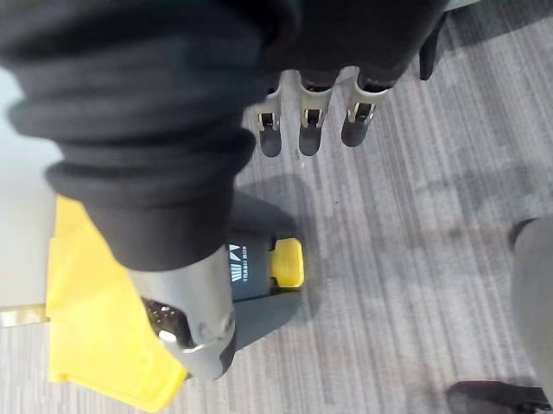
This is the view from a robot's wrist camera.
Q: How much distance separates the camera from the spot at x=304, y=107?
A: About 6 in.
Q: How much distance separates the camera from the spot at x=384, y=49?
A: About 3 in.
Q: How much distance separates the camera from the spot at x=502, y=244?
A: About 19 in.
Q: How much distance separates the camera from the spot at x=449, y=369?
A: About 19 in.
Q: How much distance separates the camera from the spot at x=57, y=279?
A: About 17 in.
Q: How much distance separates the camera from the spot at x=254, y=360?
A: About 27 in.
